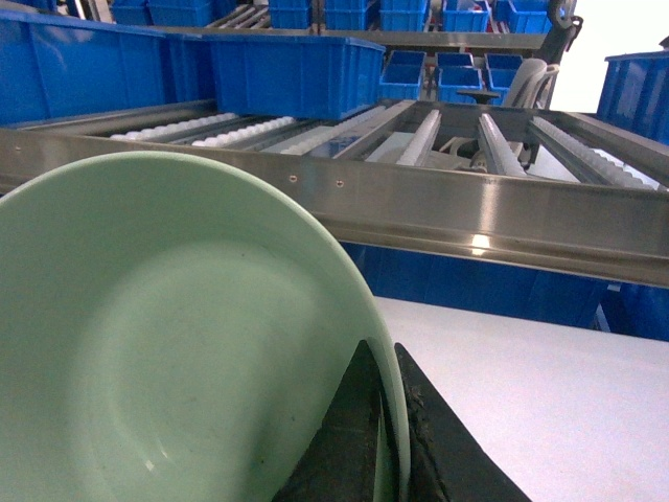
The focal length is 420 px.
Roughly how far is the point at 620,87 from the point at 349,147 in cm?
88.3

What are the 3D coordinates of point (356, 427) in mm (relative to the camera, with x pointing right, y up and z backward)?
(3, -28, -70)

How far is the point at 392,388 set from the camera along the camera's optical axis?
8.0 centimetres

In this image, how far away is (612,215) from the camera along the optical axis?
17.06 inches

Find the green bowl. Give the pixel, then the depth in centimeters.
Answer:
(177, 335), 12.6 centimeters

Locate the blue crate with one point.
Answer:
[282,72]

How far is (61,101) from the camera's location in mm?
729

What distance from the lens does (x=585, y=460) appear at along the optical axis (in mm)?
370

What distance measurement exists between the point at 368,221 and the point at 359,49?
65.4cm

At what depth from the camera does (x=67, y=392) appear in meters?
0.124

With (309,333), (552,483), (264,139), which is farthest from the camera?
(264,139)

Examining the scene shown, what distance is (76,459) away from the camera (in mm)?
123

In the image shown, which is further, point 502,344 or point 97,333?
point 502,344

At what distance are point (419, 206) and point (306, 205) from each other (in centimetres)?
13.8

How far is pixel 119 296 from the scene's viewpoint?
0.124 meters

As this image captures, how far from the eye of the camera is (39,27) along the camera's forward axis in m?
0.668

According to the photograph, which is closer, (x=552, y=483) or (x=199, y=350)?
(x=199, y=350)

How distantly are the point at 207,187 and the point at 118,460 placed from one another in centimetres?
9.2

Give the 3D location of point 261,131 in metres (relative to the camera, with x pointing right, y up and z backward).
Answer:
(-0.158, 0.257, -0.836)
